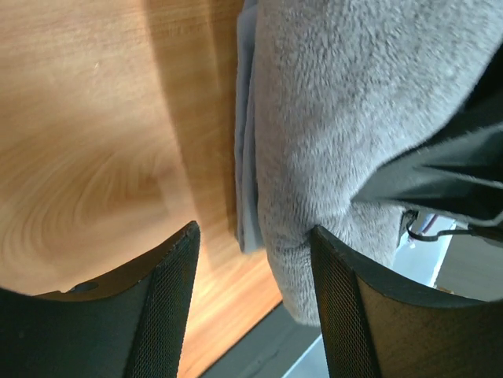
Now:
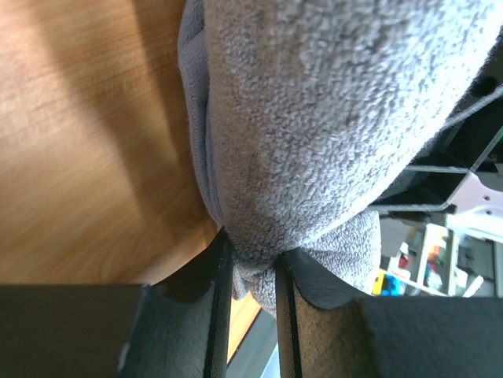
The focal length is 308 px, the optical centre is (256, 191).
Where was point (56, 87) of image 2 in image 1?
[139, 21]
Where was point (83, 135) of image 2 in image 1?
[152, 56]
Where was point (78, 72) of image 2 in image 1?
[153, 14]
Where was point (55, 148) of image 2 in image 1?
[134, 60]
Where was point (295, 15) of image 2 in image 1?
out of view
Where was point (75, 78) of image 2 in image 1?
[150, 17]
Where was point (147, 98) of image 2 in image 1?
[199, 41]
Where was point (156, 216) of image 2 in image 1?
[200, 136]
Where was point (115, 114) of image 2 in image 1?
[174, 47]
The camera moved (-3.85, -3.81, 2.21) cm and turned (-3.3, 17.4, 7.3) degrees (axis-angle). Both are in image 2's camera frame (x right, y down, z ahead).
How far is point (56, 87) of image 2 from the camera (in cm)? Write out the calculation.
Same point in image 1: (139, 21)
Lens distortion: small
With the camera's turn undone = (139, 21) rotated by (3.3, -17.4, -7.3) degrees = (-24, -15)
Disparity in y = -15 - 87 = -102 px
Pixels from centre = -15 - 191 = -206 px
Depth = (focal length · move down - pixels from centre · move ahead) / disparity = (308 · (-3.81) - (-206) · 2.21) / (-102) = (-1173.48 - (-455.26)) / (-102) = -718.22 / (-102) = 7.0 cm
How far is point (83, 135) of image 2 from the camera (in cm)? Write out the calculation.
Same point in image 1: (152, 56)
Lens distortion: small
With the camera's turn undone = (152, 56) rotated by (3.3, -17.4, -7.3) degrees = (4, 31)
Disparity in y = 31 - 135 = -104 px
Pixels from centre = 31 - 191 = -160 px
Depth = (focal length · move down - pixels from centre · move ahead) / disparity = (308 · (-3.81) - (-160) · 2.21) / (-104) = (-1173.48 - (-353.6)) / (-104) = -819.88 / (-104) = 7.9 cm
